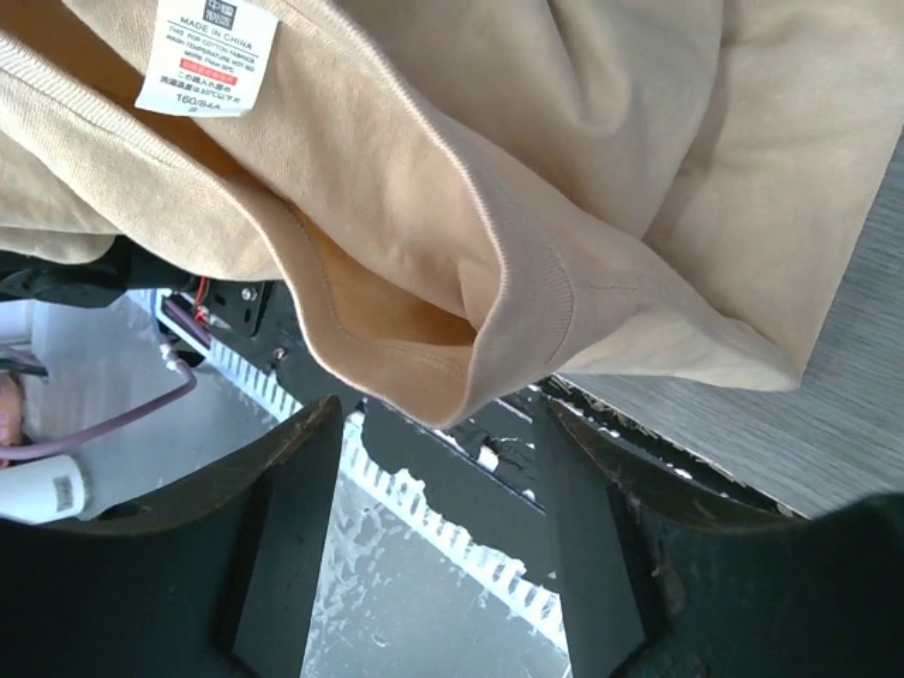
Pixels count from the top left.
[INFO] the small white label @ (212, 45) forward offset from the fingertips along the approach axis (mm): 54
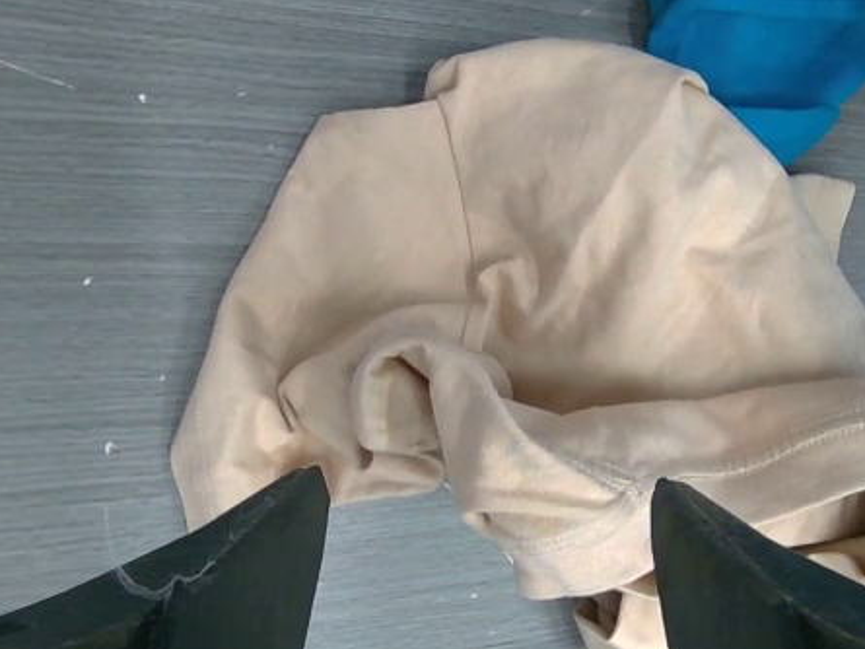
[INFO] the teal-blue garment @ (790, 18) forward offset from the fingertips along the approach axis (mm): 259
